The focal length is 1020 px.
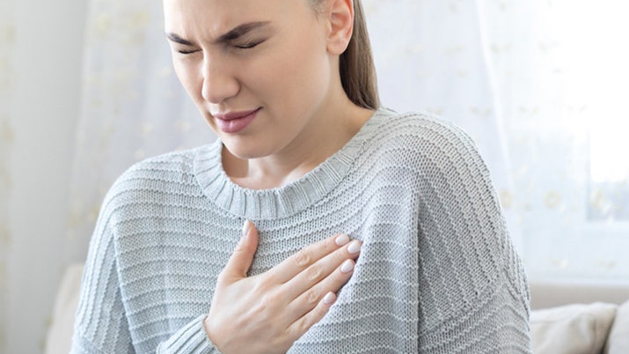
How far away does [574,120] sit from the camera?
1859mm

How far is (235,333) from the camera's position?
1.24 metres

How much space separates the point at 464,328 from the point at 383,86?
0.96 meters

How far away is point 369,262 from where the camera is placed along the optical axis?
47.7 inches

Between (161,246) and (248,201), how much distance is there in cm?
16

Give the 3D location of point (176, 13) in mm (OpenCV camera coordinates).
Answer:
(-165, -195, 1205)

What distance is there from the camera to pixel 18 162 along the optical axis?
2527 millimetres

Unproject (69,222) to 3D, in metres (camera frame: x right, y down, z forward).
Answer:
(-0.60, 0.11, 2.48)

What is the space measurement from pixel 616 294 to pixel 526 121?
0.39m

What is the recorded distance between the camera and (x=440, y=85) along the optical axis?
6.60 feet

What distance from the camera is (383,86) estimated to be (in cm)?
207

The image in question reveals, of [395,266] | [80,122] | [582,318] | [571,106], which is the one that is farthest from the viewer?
[80,122]

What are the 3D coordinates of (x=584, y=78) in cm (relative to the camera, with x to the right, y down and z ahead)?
(48, -18, 184)

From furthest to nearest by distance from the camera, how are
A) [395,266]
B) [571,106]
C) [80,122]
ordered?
[80,122], [571,106], [395,266]

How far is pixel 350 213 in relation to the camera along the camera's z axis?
1262 mm

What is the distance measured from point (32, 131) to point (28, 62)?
6.9 inches

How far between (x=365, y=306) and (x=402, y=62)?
0.93 meters

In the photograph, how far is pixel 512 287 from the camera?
47.5 inches

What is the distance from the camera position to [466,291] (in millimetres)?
1183

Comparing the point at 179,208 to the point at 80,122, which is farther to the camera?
the point at 80,122

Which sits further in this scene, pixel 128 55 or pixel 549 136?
pixel 128 55

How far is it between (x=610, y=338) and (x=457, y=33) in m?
0.71

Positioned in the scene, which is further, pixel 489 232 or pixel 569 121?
pixel 569 121
